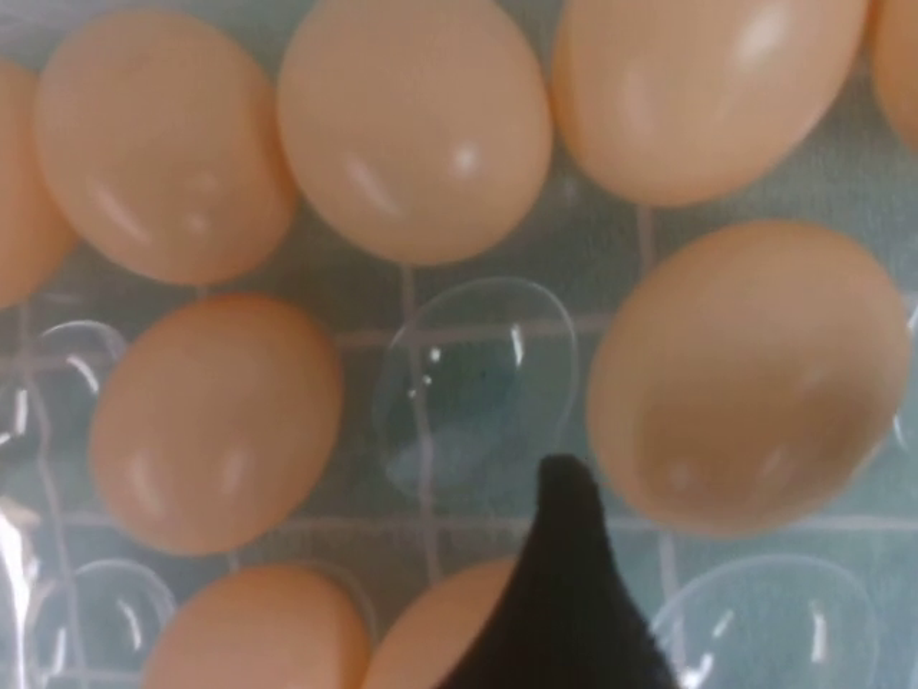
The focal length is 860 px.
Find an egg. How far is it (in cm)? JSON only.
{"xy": [750, 372], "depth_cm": 12.5}
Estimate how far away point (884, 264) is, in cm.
15.2
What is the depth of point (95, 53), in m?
0.14
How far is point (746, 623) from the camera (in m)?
0.17
